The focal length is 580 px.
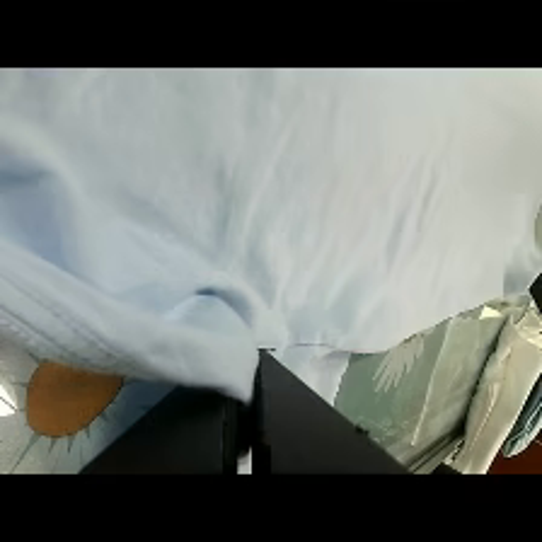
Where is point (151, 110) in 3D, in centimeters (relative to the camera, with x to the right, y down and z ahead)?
(-3.0, -5.1, 17.2)

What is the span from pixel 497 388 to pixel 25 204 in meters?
0.728

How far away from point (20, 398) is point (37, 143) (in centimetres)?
7.5

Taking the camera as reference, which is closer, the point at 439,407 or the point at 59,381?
the point at 59,381

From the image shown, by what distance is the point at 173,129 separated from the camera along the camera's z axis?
0.181 meters

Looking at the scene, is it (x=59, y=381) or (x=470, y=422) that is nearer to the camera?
(x=59, y=381)

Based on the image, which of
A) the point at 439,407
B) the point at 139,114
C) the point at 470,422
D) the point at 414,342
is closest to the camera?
the point at 139,114

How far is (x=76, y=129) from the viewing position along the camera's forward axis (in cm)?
15.5

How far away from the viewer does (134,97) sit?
16.6cm

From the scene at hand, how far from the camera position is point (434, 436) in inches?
25.16

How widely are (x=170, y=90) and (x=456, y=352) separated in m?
0.475

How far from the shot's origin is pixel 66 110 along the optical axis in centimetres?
15.0

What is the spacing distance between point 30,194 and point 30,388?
0.060m

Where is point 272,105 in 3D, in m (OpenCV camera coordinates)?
(0.007, -0.065, 0.216)

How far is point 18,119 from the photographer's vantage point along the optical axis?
5.49 inches

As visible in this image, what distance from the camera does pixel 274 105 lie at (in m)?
0.217

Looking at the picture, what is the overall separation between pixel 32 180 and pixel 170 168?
0.051 meters

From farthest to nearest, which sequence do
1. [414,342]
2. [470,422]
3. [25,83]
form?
[470,422]
[414,342]
[25,83]

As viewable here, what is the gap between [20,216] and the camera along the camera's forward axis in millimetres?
146

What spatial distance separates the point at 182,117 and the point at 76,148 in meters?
0.040

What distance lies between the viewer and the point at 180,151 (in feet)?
0.612

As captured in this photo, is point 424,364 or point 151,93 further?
point 424,364

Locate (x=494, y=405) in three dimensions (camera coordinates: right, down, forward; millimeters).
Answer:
(315, 163, 755)
